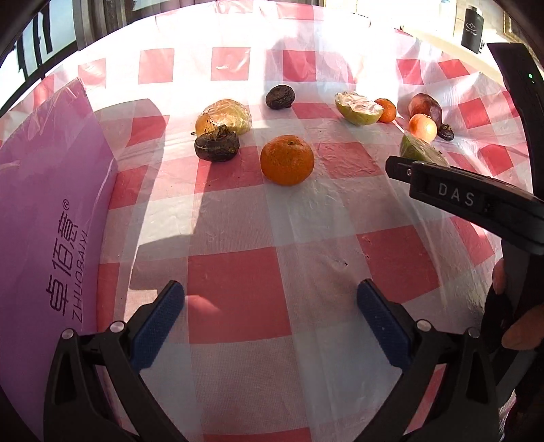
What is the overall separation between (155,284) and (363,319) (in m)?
0.127

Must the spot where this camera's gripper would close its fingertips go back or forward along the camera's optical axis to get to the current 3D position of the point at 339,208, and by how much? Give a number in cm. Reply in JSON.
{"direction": "forward", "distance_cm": 1.9}

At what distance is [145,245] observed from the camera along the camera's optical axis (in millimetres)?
130

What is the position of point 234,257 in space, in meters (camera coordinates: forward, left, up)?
(0.127, 0.022, -0.020)

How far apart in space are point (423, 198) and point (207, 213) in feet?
0.457

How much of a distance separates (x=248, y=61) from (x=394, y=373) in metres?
0.367

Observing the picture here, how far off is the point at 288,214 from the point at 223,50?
10.03 inches

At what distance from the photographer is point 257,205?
0.150m

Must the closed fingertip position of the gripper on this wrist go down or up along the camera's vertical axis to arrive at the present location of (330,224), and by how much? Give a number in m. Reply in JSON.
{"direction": "up", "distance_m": 0.034}

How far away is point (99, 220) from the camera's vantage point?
0.419 feet

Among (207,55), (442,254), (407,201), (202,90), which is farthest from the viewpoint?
(202,90)

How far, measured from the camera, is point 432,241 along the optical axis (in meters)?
0.131

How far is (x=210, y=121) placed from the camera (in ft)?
0.612

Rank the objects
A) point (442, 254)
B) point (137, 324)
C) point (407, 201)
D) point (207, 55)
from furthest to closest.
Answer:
point (207, 55) → point (407, 201) → point (442, 254) → point (137, 324)

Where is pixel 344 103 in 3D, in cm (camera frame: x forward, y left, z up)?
(21.1, -8.9, 14.5)

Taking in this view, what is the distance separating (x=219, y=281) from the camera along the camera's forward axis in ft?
0.385

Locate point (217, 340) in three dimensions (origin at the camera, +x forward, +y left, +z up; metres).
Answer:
(0.097, 0.029, -0.062)

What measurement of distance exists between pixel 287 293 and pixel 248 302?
22 mm

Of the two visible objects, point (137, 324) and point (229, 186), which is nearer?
point (137, 324)

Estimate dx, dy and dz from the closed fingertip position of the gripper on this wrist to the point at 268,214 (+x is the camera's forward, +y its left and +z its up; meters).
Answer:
(0.015, 0.002, 0.041)

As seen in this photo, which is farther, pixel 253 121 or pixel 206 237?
pixel 253 121

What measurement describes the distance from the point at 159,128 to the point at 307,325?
0.278m

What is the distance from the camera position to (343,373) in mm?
85

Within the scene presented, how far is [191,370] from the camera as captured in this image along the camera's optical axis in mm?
86

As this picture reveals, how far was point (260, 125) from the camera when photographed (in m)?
0.220

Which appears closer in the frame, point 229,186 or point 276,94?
point 229,186

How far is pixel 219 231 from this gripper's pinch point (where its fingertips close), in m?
0.046
